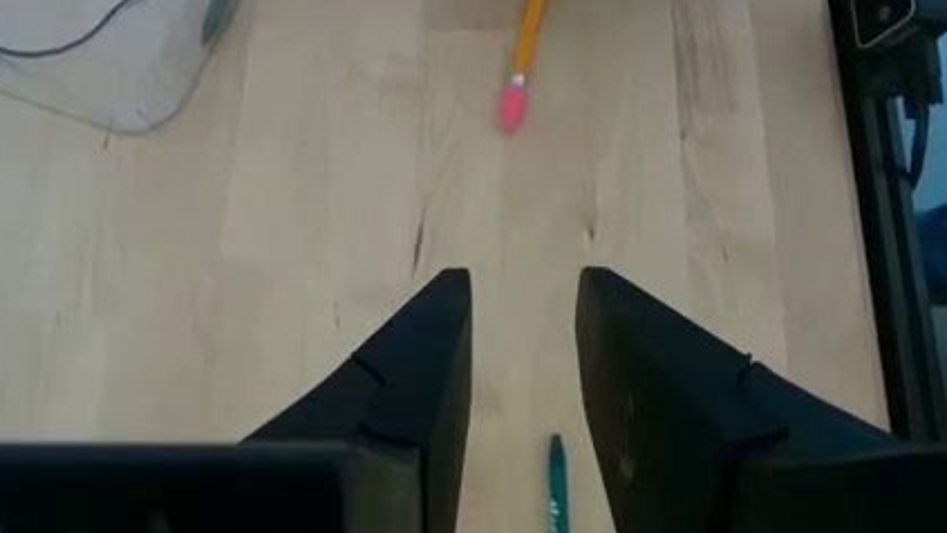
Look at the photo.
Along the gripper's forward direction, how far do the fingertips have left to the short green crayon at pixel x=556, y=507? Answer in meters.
0.164 meters

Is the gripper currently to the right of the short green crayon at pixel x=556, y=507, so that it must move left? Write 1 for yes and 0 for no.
0

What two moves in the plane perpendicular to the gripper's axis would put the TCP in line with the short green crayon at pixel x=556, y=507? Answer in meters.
right: 0.035 meters, down: 0.193 meters

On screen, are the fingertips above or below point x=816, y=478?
above

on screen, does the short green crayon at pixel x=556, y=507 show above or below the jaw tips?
below

